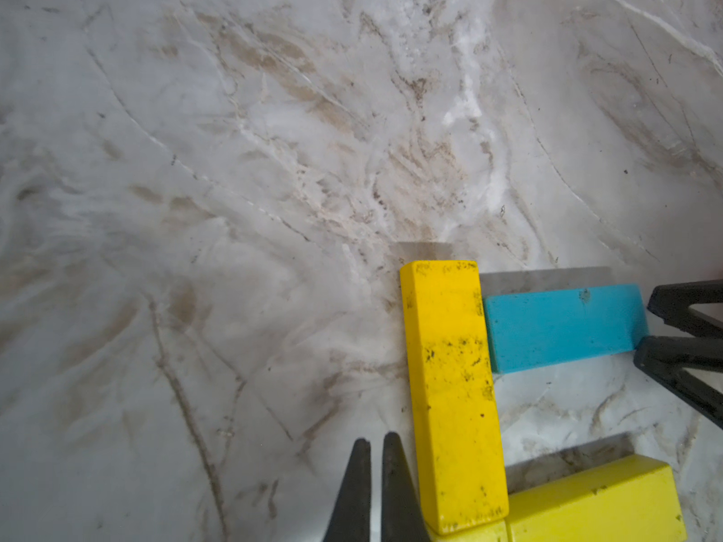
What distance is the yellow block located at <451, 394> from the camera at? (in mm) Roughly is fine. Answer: Approximately 111 mm
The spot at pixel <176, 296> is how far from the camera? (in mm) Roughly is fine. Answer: Approximately 107 mm
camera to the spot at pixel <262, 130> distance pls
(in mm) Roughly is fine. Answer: Approximately 127 mm
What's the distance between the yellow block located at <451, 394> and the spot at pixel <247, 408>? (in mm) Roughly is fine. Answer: Approximately 73 mm
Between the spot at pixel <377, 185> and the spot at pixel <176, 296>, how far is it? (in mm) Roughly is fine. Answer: Approximately 88 mm
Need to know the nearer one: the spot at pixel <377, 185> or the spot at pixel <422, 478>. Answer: The spot at pixel <422, 478>
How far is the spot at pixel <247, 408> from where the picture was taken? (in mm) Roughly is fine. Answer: Approximately 105 mm
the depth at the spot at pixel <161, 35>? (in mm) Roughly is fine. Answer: Approximately 124 mm
